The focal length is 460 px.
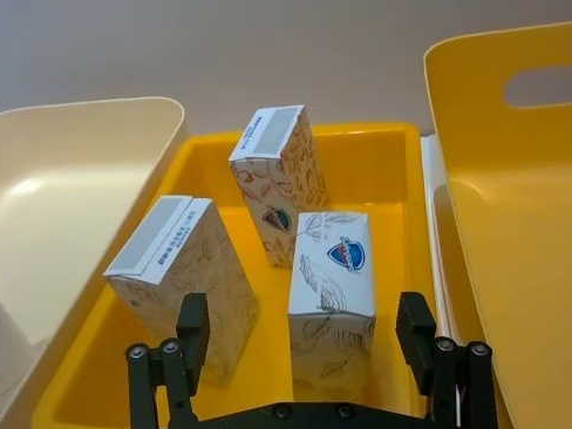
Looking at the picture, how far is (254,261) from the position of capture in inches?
13.77

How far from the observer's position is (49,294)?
36.8 centimetres

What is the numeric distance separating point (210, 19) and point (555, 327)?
13.81 inches

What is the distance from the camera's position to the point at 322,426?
0.113m

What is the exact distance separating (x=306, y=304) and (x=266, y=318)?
0.130 metres

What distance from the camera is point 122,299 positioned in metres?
0.234

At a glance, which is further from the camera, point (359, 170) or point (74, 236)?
point (74, 236)

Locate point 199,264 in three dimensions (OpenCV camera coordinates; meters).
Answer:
(-0.045, 0.026, 0.241)

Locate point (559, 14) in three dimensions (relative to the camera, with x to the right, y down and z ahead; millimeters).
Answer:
(210, -153, 354)

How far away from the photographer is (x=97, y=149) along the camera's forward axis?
0.468 metres

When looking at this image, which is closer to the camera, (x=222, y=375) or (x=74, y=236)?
(x=222, y=375)

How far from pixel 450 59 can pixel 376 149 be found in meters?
0.079

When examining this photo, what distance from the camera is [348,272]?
19.5 cm

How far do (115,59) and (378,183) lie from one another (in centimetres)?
28.0

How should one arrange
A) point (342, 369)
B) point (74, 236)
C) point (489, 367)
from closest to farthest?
point (489, 367) → point (342, 369) → point (74, 236)

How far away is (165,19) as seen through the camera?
1.329ft

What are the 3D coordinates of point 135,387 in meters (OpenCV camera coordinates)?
(-0.046, 0.053, 0.139)

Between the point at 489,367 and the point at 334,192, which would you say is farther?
the point at 334,192

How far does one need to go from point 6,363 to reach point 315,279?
203 millimetres

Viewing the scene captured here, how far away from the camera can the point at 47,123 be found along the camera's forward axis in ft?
1.509

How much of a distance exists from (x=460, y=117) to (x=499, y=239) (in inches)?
3.75

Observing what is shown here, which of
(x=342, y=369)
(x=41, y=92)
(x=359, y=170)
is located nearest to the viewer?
(x=342, y=369)

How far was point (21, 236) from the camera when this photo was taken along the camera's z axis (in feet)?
1.415
